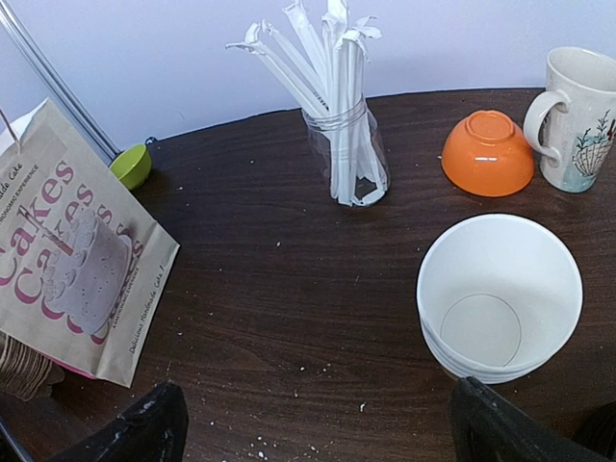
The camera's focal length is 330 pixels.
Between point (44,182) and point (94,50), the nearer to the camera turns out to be point (44,182).
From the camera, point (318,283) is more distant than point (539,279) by 6.8 in.
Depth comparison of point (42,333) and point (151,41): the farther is point (151,41).
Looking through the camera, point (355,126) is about 11.5 in away.
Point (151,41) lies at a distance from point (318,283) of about 21.7 in.
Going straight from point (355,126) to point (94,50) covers 25.2 in.
